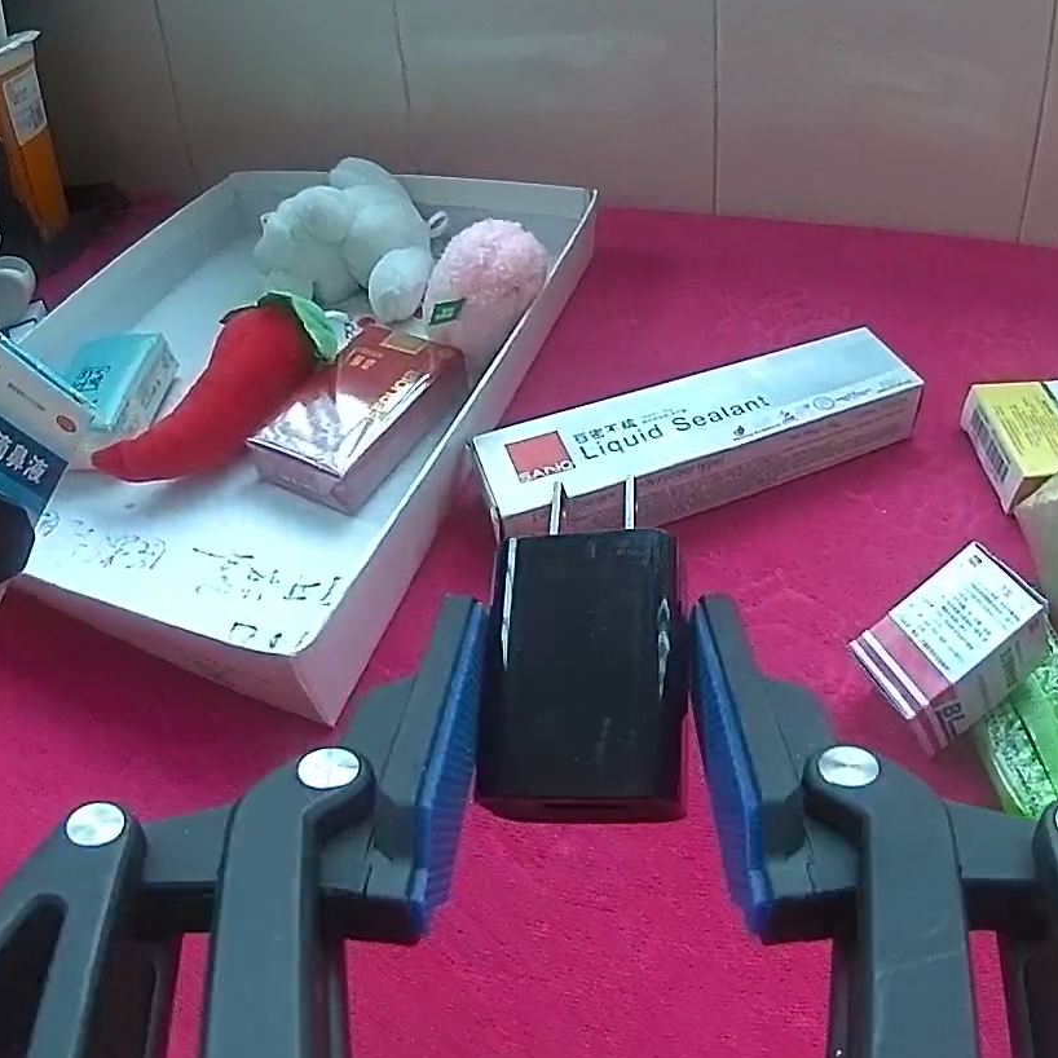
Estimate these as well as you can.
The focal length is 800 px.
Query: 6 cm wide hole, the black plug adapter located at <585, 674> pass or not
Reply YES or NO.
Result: YES
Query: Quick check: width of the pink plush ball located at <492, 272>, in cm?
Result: approximately 4.1 cm
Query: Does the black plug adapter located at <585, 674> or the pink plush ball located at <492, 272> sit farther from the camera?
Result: the pink plush ball
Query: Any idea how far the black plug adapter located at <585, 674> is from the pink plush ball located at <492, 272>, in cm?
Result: approximately 22.7 cm
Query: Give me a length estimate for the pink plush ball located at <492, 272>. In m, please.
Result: approximately 0.058 m
